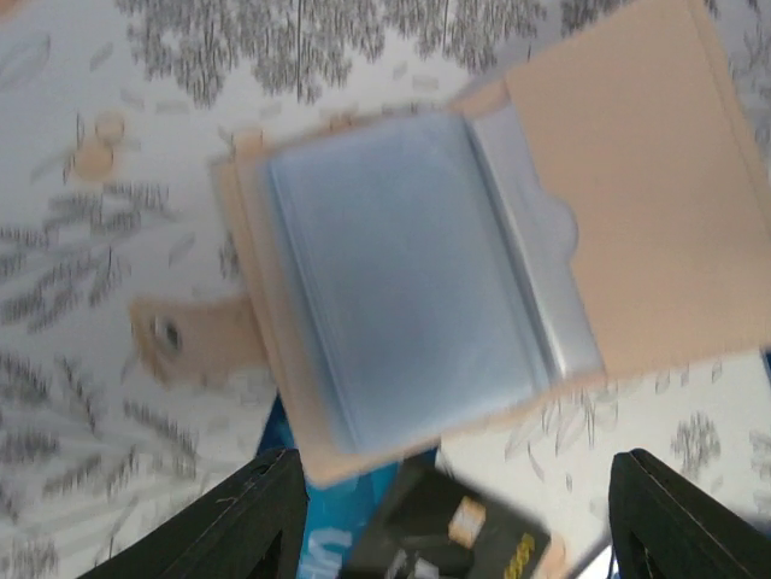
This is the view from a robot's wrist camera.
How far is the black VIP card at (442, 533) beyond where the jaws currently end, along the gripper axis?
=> 4.4 centimetres
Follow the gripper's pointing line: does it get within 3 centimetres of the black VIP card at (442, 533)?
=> no
